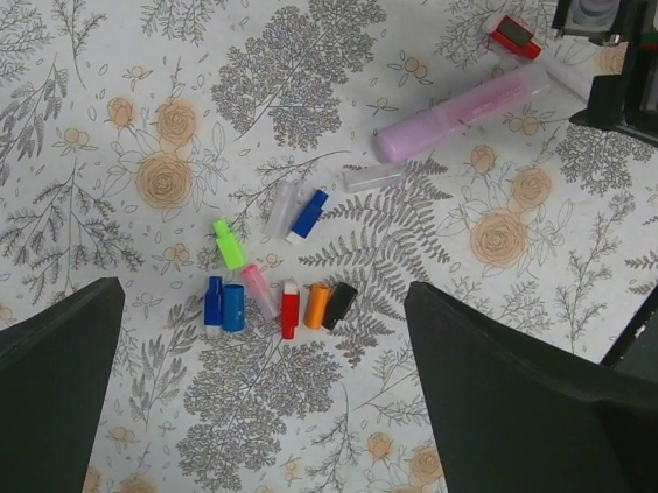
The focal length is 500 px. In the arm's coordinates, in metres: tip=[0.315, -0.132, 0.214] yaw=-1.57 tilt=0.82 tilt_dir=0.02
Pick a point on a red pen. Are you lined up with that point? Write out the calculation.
Red pen: at (289, 298)
Where the gripper would land if lowered vertically: (274, 237)
Gap right in the image ≈ 0.011 m
Gap up in the image ≈ -0.042 m
Image right, in the arm's axes = (cos(yaw), sin(yaw)) = (cos(-1.57), sin(-1.57)) = (0.001, -1.000)
Image up, in the arm's axes = (-sin(yaw), cos(yaw)) = (1.000, 0.001)
Move = gap right × image right + gap up × image up = 0.011 × (0.001, -1.000) + (-0.042) × (1.000, 0.001) = (-0.042, -0.011) m
Goal = tip + move = (0.315, -0.132) + (-0.042, -0.011) = (0.273, -0.143) m
Length of the move = √((-0.042)² + (-0.011)²) = 0.043 m
Lined up (within 0.02 m)? 0.043 ≥ 0.02, so no
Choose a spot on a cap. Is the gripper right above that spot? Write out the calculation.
Cap: at (235, 298)
Where the gripper would land if lowered vertically: (274, 237)
Gap right in the image ≈ -0.027 m
Gap up in the image ≈ -0.043 m
Image right, in the arm's axes = (cos(yaw), sin(yaw)) = (cos(-1.57), sin(-1.57)) = (0.001, -1.000)
Image up, in the arm's axes = (-sin(yaw), cos(yaw)) = (1.000, 0.001)
Move = gap right × image right + gap up × image up = -0.027 × (0.001, -1.000) + (-0.043) × (1.000, 0.001) = (-0.043, 0.027) m
Goal = tip + move = (0.315, -0.132) + (-0.043, 0.027) = (0.272, -0.105) m
Length of the move = √((-0.043)² + 0.027²) = 0.051 m
Lined up (within 0.02 m)? 0.051 ≥ 0.02, so no
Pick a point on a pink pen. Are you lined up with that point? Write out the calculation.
Pink pen: at (502, 94)
Where the gripper would land if lowered vertically: (274, 237)
Gap right in the image ≈ 0.148 m
Gap up in the image ≈ 0.095 m
Image right, in the arm's axes = (cos(yaw), sin(yaw)) = (cos(-1.57), sin(-1.57)) = (0.001, -1.000)
Image up, in the arm's axes = (-sin(yaw), cos(yaw)) = (1.000, 0.001)
Move = gap right × image right + gap up × image up = 0.148 × (0.001, -1.000) + 0.095 × (1.000, 0.001) = (0.095, -0.148) m
Goal = tip + move = (0.315, -0.132) + (0.095, -0.148) = (0.410, -0.280) m
Length of the move = √(0.095² + (-0.148)²) = 0.176 m
Lined up (within 0.02 m)? 0.176 ≥ 0.02, so no
